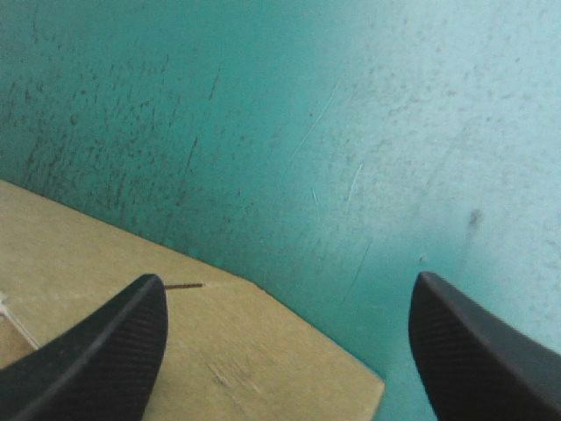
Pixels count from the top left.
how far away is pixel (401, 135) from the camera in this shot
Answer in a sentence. Relative to the camera, pixel (401, 135) sits at a depth of 26.8 cm.
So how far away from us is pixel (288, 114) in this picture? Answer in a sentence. Looking through the camera, pixel (288, 114) is about 29.4 cm away.
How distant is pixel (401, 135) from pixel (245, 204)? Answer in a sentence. The real-world distance between pixel (245, 204) and pixel (401, 135) is approximately 11.2 cm.
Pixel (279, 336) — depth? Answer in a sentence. Pixel (279, 336) sits 22.4 cm from the camera.
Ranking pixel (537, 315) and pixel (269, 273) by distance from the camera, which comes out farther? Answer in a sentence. Depth comparison of pixel (537, 315) and pixel (269, 273): the farther is pixel (269, 273).
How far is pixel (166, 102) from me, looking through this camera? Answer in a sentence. From where the picture was taken, pixel (166, 102) is about 32.9 cm away.
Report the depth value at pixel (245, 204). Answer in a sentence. Looking through the camera, pixel (245, 204) is about 29.8 cm away.
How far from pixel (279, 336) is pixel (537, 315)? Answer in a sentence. The segment joining pixel (537, 315) and pixel (279, 336) has a length of 13.9 cm.
